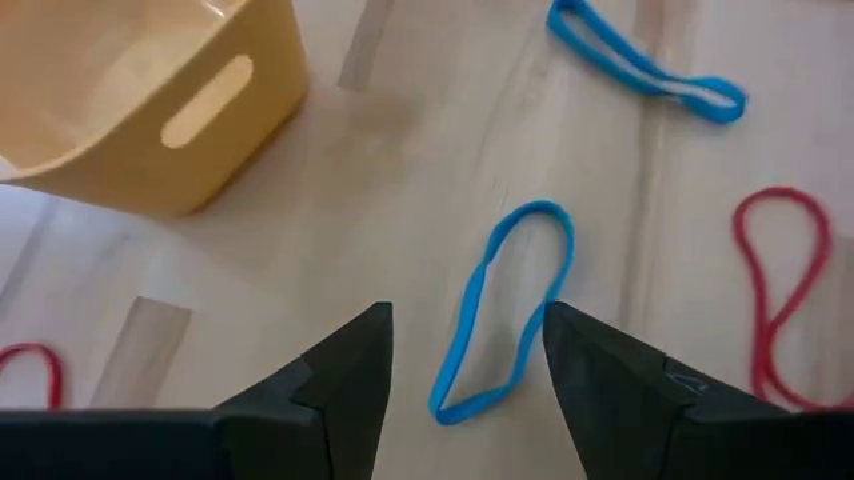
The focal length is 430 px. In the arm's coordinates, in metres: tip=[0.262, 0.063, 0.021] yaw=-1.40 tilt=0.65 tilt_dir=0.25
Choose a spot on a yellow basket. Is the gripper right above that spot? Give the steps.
Yellow basket: pixel (94, 114)
Where the gripper would land: (468, 332)
Error right in the image: about -0.142 m
Error up in the image: about 0.082 m
Image right, in the arm's axes = (cos(yaw), sin(yaw)) = (cos(-1.40), sin(-1.40)) = (0.170, -0.985)
Image up, in the arm's axes = (-sin(yaw), cos(yaw)) = (0.985, 0.170)
Move = error right * image right + error up * image up = -0.142 * (0.170, -0.985) + 0.082 * (0.985, 0.170) = (0.057, 0.154) m
Goal = tip + move = (0.262, 0.063) + (0.057, 0.154) = (0.319, 0.217) m
Length of the move = sqrt(0.057^2 + 0.154^2) = 0.164 m
Lined up (within 0.02 m)? 0.164 >= 0.02, so no
